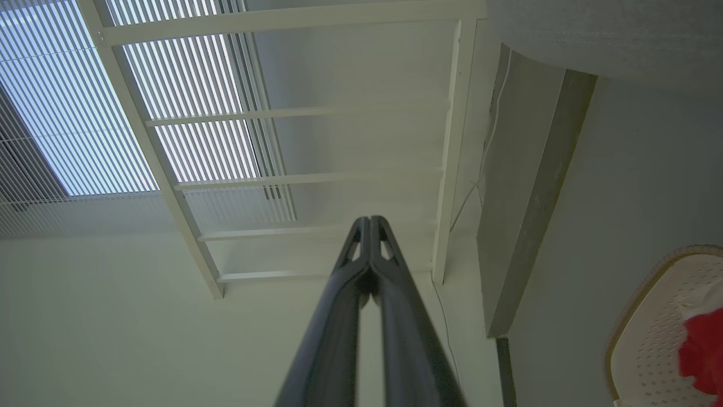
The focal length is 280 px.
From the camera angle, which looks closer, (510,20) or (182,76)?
(510,20)

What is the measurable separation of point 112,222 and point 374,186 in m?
1.134

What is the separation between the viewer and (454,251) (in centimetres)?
105.1

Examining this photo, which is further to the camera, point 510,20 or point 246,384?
point 246,384

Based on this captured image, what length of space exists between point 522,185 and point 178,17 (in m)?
0.963

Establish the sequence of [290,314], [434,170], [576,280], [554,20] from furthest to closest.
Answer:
[290,314] → [434,170] → [576,280] → [554,20]

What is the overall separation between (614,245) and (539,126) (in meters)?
0.293

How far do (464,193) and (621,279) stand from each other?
57.5cm

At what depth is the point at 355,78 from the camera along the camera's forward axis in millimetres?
831

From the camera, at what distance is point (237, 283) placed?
3.471 feet

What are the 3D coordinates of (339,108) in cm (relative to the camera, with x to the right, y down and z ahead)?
(-5.2, -23.9, 70.1)

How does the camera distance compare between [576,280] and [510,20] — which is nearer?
[510,20]

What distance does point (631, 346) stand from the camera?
362mm

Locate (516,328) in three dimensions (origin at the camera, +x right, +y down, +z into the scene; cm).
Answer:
(52.6, 42.3, 91.4)

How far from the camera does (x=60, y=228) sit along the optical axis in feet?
3.778

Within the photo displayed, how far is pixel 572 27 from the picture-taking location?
19.8cm

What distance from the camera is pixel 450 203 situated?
0.842 meters

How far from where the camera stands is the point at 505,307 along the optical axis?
900 millimetres

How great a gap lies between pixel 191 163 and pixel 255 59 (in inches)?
15.01

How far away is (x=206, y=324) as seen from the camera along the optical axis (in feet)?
3.342

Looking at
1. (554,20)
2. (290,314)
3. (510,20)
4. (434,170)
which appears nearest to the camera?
(554,20)

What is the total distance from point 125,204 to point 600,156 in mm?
1607

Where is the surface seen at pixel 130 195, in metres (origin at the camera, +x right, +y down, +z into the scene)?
(-0.966, -0.029, 1.132)
